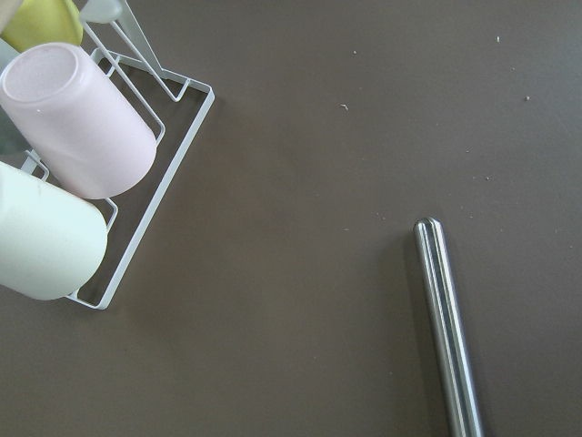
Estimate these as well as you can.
> Pixel column 189, row 242 or pixel column 43, row 83: which one is nearer the camera?
A. pixel column 189, row 242 B. pixel column 43, row 83
B. pixel column 43, row 83
> Tell me if pixel column 294, row 89 is nearer to the camera than 97 centimeters.
A. No B. Yes
B. Yes
> camera to pixel column 58, row 106 distance pls
A. 42.8 centimeters B. 23.8 centimeters
B. 23.8 centimeters
> the depth at pixel column 390, row 214?
A. 38.1 centimeters B. 22.8 centimeters C. 13.6 centimeters D. 63.7 centimeters
A. 38.1 centimeters
